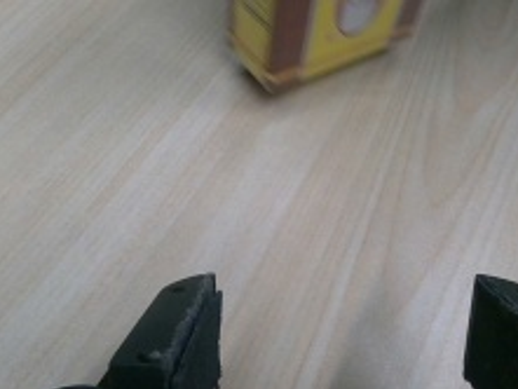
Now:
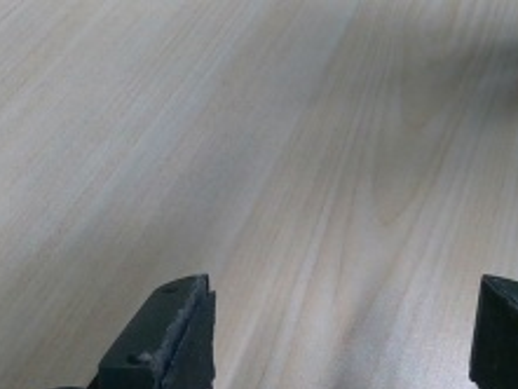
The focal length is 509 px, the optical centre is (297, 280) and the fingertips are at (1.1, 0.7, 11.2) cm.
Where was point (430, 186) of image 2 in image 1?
[480, 169]
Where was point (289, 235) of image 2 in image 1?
[338, 211]
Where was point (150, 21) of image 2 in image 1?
out of view
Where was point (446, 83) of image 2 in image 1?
[499, 68]
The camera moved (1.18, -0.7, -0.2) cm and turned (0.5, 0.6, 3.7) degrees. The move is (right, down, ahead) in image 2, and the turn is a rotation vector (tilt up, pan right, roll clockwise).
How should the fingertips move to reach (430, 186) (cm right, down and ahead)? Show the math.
In image 1: (480, 169)
Lens distortion: small
Without the rotation = (480, 169) rotated by (-0.5, -0.6, -3.7) degrees = (466, 163)
Disparity in x = 466 − 430 = 36 px
Pixels from centre = 466 − 297 = 169 px
Depth = (focal length × move right − pixels from centre × move ahead) ÷ disparity = (509 × 1.18 − 169 × (-0.2)) ÷ 36 = (600.62 − (-33.8)) ÷ 36 = 634.42 ÷ 36 = 17.6 cm
Right of the camera = (x − centre x) × depth ÷ focal length = (430 − 297) × 17.6 ÷ 509 = 4.6 cm
Down from the camera = (y − centre y) × depth ÷ focal length = (186 − 280) × 17.6 ÷ 509 = -3.3 cm
Offset = (right, down, depth) − fingertips = (4.6, -3.3, 17.6) − (1.1, 0.7, 11.2) = (3.5, -4.0, 6.4) cm
Is that point where the fingertips would close? no
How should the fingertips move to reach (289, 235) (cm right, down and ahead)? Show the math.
In image 1: (338, 211)
Lens distortion: small
Without the rotation = (338, 211) rotated by (-0.5, -0.6, -3.7) degrees = (328, 213)
Disparity in x = 328 − 289 = 39 px
Pixels from centre = 328 − 297 = 31 px
Depth = (focal length × move right − pixels from centre × move ahead) ÷ disparity = (509 × 1.18 − 31 × (-0.2)) ÷ 39 = (600.62 − (-6.2)) ÷ 39 = 606.82 ÷ 39 = 15.6 cm
Right of the camera = (x − centre x) × depth ÷ focal length = (289 − 297) × 15.6 ÷ 509 = -0.2 cm
Down from the camera = (y − centre y) × depth ÷ focal length = (235 − 280) × 15.6 ÷ 509 = -1.4 cm
Offset = (right, down, depth) − fingertips = (-0.2, -1.4, 15.6) − (1.1, 0.7, 11.2) = (-1.3, -2.1, 4.4) cm
Is that point where the fingertips would close? no
